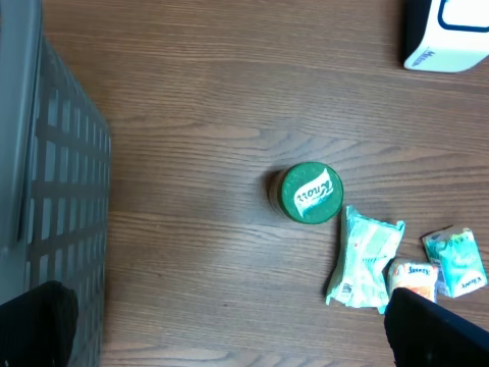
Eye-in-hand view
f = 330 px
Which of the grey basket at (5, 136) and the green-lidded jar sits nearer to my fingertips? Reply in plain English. From the fingertips, the nearer of the grey basket and the green-lidded jar is the grey basket.
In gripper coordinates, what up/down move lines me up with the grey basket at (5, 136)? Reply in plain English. The gripper's vertical error to the grey basket at (5, 136), expressed in its own frame, is 0.026 m up.
